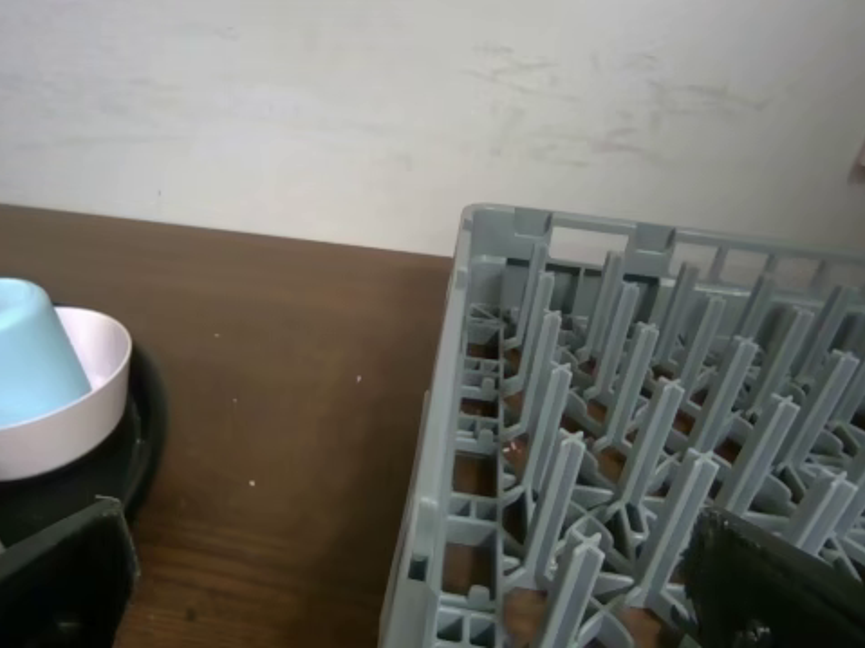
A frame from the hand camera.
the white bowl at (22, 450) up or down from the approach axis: down
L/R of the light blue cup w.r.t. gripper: left
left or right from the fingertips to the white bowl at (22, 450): left
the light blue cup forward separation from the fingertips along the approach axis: 174 millimetres
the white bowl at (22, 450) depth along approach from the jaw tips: 155 millimetres
